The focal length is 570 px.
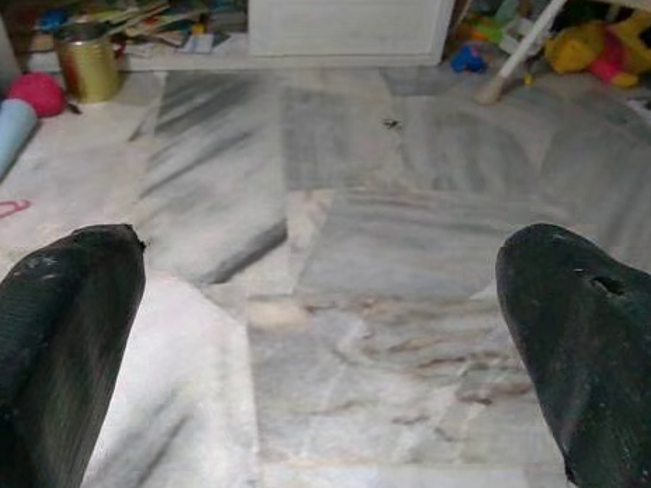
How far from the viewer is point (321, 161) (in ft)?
4.243

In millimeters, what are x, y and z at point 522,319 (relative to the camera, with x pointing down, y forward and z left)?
(12, 98, -32)

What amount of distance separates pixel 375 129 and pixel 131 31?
0.703m

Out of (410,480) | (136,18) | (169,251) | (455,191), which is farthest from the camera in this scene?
(136,18)

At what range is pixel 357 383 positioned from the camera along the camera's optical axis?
0.906 meters

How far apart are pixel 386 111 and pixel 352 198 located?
1.174ft

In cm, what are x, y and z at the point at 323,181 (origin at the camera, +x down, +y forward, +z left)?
(-13.5, 124.5, 0.5)

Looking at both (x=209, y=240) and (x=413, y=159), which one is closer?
(x=209, y=240)

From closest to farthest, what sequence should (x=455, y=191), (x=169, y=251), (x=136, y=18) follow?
(x=169, y=251) < (x=455, y=191) < (x=136, y=18)

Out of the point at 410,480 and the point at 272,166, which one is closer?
the point at 410,480

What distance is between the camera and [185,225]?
43.74 inches

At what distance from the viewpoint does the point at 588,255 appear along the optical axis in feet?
0.289

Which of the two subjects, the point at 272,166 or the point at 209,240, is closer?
the point at 209,240

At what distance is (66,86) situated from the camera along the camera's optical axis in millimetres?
1369

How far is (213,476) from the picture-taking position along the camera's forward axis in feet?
2.575

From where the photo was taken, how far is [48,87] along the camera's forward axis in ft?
4.234

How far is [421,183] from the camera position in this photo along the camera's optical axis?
4.171ft

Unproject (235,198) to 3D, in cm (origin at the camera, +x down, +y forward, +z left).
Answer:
(-9.4, 117.8, 18.7)

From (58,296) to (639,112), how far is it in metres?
1.749

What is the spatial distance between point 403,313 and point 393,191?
330 mm

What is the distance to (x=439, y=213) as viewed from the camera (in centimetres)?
120.4

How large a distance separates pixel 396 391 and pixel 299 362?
0.513ft

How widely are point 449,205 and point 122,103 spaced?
82.7cm
